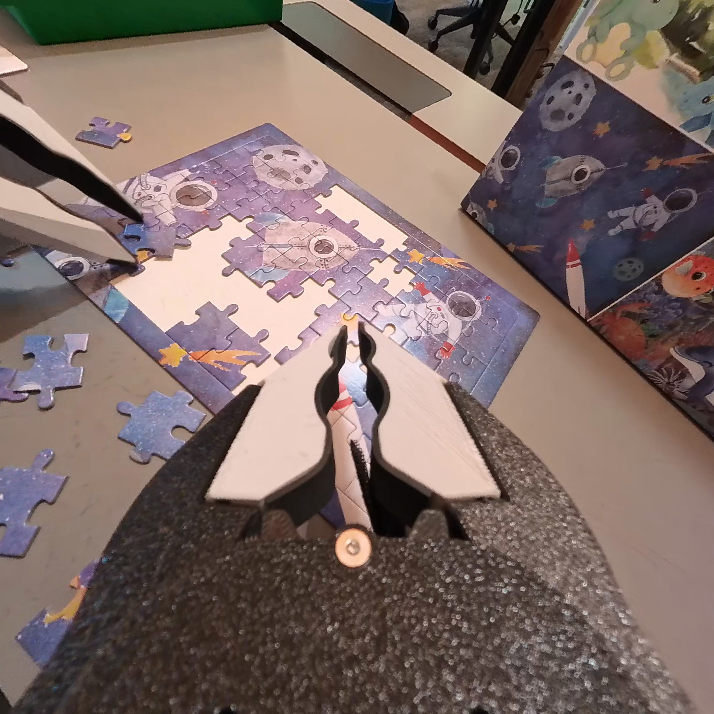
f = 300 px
**Question:** Answer this for the image: the spot at <525, 349> closer to the camera than the spot at <20, 434>? Write 1 for yes and 0 for no.
**Answer:** 0

**Question:** Distance, the spot at <611, 468> to the spot at <367, 156>? [centimetres]
**Answer:** roughly 32.3 cm

**Question:** Estimate depth: the spot at <367, 156>. [centimetres]
**Answer:** Its depth is about 29.1 cm.

**Question:** Depth to the spot at <338, 177>, please. [centimetres]
**Answer:** It's 26.9 cm away.

**Question:** Tell me which of the spot at <234, 392> and the spot at <503, 457> is more distant from the lens.
**Answer:** The spot at <234, 392> is the more distant one.

**Question:** Where along the depth axis is the spot at <611, 468>, counting from the camera? [centimetres]
**Answer:** It's roughly 19.3 cm from the lens.

